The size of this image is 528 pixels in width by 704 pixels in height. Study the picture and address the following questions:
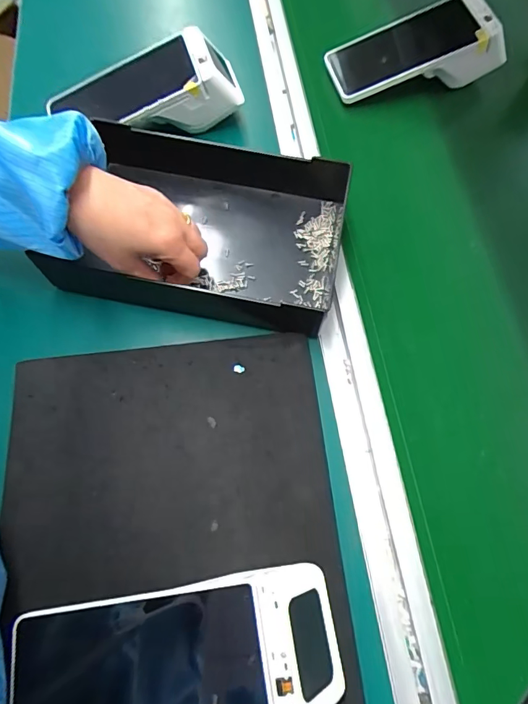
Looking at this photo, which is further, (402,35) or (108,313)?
(402,35)

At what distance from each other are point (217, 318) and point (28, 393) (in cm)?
17.2

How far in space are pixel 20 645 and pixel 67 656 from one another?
0.104ft

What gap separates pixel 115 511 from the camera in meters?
0.323

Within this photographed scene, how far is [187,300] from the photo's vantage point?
0.367 meters

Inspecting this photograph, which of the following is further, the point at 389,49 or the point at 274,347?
the point at 389,49

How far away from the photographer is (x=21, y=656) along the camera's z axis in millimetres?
282

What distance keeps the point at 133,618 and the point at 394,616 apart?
204mm

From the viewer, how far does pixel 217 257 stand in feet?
1.340

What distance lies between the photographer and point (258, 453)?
1.129 feet

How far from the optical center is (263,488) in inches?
13.14

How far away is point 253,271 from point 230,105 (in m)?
0.195

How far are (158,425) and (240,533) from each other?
0.348ft

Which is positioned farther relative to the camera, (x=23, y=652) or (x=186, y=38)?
(x=186, y=38)

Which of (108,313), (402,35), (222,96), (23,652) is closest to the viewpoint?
(23,652)

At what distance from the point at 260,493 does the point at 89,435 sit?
0.146 meters

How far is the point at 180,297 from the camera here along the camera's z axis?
363mm

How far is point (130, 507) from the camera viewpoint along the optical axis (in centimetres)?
32.4

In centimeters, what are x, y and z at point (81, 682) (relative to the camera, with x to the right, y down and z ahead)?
(-12.6, 22.8, 29.5)

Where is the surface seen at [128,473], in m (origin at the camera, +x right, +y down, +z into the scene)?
(-0.106, 0.095, 0.335)

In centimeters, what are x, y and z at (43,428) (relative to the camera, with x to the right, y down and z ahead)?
(-18.1, 6.3, 34.9)

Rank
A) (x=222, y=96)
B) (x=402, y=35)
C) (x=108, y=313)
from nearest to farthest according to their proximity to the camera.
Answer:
(x=108, y=313), (x=222, y=96), (x=402, y=35)

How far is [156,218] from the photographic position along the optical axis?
1.059 ft
